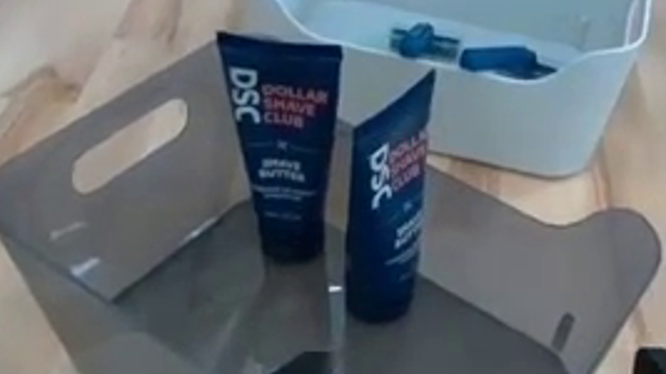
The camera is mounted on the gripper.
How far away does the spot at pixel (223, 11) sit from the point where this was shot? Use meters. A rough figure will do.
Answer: 0.51 m
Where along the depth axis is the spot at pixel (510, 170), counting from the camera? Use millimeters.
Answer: 403 mm
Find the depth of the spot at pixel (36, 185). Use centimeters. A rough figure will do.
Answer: 29 cm
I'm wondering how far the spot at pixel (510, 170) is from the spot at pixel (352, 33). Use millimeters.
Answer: 140 mm
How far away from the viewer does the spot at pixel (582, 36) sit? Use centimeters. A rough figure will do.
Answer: 47 cm
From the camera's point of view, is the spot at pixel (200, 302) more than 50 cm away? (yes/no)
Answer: no
